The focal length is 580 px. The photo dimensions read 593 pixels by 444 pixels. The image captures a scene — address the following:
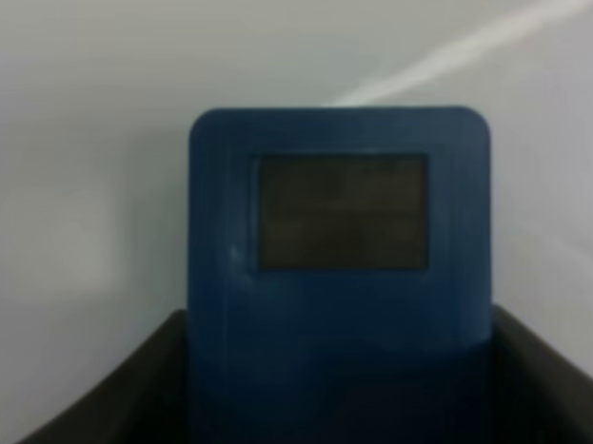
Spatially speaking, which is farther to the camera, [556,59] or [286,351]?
[556,59]

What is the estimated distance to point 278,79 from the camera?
0.507 ft

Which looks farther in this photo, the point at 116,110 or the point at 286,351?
the point at 116,110

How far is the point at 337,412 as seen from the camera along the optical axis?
0.100 meters

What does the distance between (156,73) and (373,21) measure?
6.0 cm

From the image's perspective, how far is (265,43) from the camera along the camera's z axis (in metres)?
0.156

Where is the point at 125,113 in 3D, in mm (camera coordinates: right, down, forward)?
(-46, -29, 157)

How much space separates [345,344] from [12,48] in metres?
0.128

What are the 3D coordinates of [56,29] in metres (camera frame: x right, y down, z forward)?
(-0.066, -0.053, 0.162)

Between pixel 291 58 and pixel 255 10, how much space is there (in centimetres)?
1.7

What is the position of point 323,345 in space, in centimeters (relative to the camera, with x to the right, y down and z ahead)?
(0.5, 2.1, 10.0)

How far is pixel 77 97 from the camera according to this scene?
0.520ft

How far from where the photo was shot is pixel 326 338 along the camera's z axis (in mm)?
100

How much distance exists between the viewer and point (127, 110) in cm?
15.7

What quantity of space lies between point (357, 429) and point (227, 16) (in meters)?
0.112

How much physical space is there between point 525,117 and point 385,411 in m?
0.089

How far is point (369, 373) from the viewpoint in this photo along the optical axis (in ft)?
0.328

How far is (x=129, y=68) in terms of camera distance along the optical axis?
6.22 inches

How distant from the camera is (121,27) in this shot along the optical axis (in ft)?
0.525

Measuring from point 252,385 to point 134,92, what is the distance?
0.092 m
